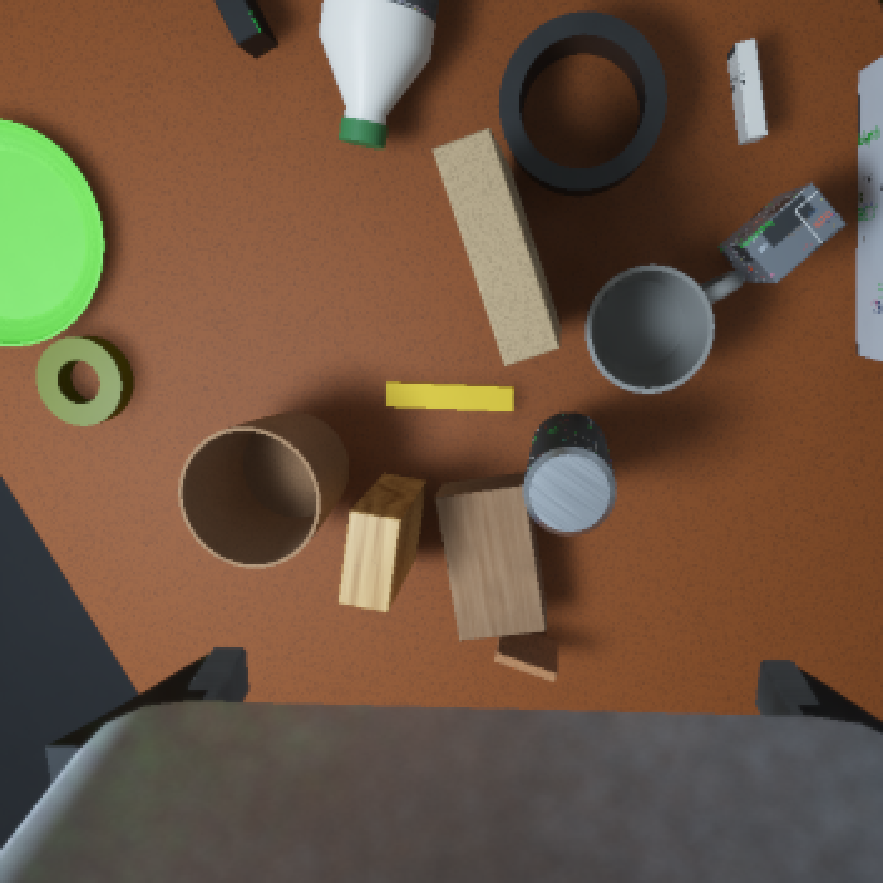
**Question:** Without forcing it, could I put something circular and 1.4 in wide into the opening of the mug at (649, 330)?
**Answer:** yes

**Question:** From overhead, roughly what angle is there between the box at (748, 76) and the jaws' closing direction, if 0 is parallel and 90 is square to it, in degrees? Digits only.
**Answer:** 78

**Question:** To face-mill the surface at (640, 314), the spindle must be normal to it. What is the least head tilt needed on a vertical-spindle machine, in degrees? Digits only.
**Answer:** 0

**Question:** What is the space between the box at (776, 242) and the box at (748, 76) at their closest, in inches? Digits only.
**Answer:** 1.4

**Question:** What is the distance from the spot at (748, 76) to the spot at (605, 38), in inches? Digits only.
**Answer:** 3.6

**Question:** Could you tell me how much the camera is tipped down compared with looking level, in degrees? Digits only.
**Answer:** 77

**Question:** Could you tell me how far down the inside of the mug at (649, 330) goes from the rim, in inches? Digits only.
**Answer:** 2.7

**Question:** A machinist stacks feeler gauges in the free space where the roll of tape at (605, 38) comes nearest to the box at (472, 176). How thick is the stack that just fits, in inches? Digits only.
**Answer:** 0.2

